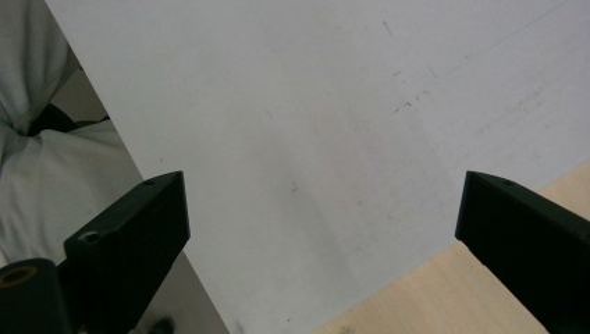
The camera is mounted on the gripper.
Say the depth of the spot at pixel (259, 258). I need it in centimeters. Approximately 24 cm.
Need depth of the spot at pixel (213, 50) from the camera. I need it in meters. That's 0.25 m.
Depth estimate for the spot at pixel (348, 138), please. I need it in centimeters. About 25 cm from the camera.
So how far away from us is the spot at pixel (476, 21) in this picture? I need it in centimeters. It's 26 cm away.
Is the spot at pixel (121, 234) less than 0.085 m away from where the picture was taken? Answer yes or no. yes
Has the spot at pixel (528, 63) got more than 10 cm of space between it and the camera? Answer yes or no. yes
